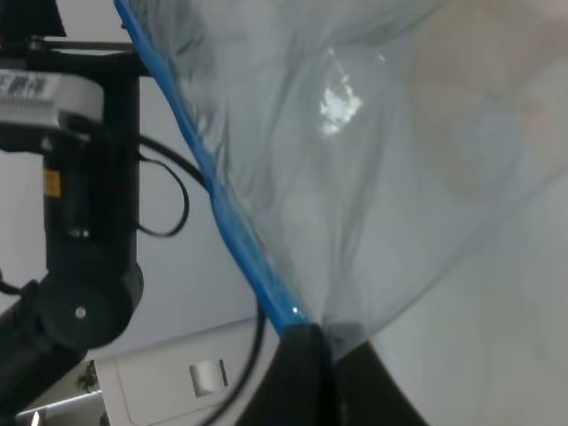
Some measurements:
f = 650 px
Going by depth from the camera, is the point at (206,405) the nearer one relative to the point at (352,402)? No
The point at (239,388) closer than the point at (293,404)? No
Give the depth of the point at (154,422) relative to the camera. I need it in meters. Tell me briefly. 1.27 m or so.
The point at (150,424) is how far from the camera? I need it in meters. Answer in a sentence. It's about 1.27 m away.
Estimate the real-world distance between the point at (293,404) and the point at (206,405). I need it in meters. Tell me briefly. Looks like 1.26 m.
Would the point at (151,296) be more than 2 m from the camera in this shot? No
